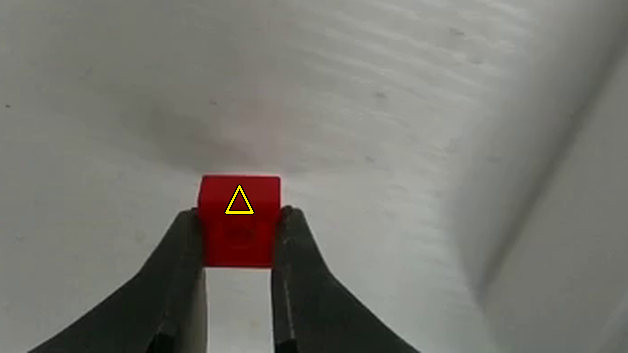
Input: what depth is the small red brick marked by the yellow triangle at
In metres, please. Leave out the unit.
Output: 0.139
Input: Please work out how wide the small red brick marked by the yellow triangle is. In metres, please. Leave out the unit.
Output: 0.015
